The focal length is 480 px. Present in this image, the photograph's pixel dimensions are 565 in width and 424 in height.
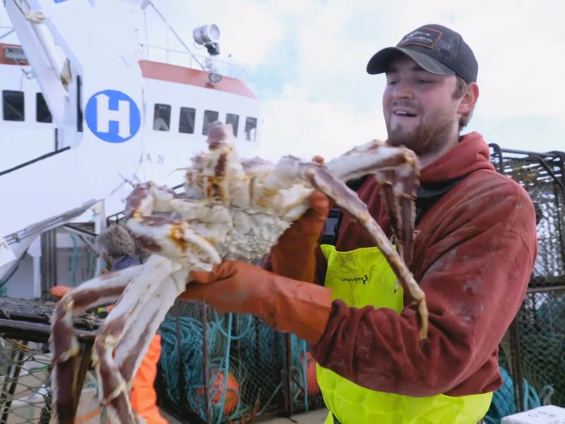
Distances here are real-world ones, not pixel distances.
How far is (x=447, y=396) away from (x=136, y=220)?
1.01 m

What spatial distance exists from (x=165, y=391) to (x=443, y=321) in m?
4.60

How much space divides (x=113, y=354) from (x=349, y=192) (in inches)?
30.2

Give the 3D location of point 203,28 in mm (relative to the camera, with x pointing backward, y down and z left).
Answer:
(-10383, -3967, 1699)

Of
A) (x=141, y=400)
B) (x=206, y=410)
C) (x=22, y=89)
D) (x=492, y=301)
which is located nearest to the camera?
(x=492, y=301)

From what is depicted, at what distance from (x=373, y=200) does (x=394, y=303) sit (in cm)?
47

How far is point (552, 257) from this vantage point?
4.30 metres

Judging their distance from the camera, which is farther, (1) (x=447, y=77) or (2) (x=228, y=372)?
(2) (x=228, y=372)

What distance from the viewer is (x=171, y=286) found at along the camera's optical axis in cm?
129

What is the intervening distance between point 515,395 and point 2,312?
3.70 metres

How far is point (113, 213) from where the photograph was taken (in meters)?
9.84

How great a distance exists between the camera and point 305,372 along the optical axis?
15.1 ft

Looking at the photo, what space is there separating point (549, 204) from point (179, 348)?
3.70 m

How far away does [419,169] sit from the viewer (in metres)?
1.45

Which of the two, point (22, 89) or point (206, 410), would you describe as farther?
point (22, 89)

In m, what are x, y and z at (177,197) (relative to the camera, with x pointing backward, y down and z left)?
(-1.39, -0.04, 0.30)

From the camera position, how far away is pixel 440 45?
1488mm

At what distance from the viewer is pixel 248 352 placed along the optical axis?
16.3 feet

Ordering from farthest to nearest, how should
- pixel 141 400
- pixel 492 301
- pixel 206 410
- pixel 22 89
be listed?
1. pixel 22 89
2. pixel 206 410
3. pixel 141 400
4. pixel 492 301

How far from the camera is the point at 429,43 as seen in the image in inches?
58.6

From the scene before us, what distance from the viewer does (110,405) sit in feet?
4.12

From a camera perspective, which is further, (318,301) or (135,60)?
(135,60)

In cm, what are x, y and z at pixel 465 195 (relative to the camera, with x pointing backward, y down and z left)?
(-136, -5, -53)
